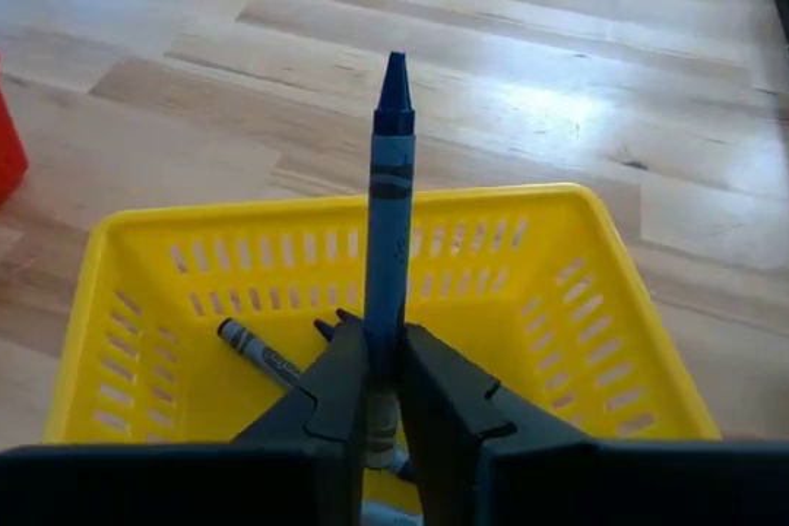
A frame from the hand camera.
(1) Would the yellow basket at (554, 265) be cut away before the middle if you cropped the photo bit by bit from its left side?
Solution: no
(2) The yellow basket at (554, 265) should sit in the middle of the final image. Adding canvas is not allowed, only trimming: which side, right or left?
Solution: left
